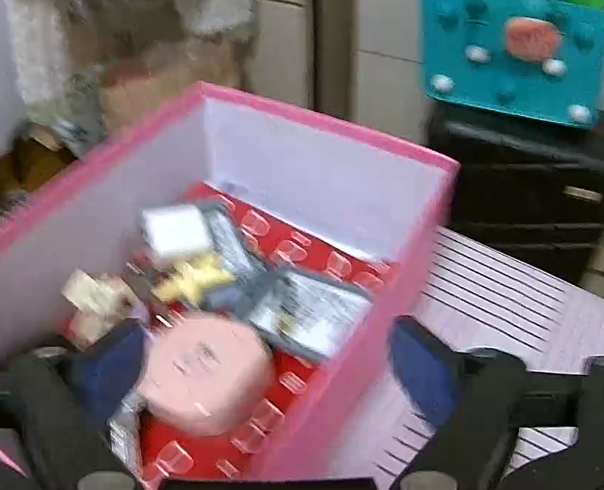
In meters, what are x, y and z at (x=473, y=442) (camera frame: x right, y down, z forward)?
(0.023, 0.027, 0.068)

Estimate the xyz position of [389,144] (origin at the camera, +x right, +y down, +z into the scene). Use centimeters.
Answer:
(5.7, -6.4, 34.7)

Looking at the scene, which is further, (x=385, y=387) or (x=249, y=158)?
(x=249, y=158)

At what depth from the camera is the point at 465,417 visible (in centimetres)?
7.5

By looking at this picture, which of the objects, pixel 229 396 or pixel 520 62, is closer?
pixel 229 396

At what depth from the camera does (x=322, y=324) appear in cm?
32.6

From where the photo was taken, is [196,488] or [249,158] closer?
[196,488]

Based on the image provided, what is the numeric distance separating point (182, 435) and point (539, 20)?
69.7 cm

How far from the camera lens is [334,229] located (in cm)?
40.9

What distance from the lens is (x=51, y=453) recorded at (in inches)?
2.45

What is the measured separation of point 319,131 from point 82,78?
3.245 feet

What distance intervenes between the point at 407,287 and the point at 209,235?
15.7 cm

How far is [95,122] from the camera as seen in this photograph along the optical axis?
1.215 m

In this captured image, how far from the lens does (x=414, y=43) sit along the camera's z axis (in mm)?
986

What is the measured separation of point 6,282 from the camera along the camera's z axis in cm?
29.8

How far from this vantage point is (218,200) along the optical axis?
0.421 metres

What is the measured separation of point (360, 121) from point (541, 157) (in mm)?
471

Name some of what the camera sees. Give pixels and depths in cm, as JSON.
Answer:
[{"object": "black suitcase", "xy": [523, 190], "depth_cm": 82.2}, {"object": "box", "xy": [333, 131], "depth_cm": 36.4}, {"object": "compact", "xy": [204, 376], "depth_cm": 28.6}]
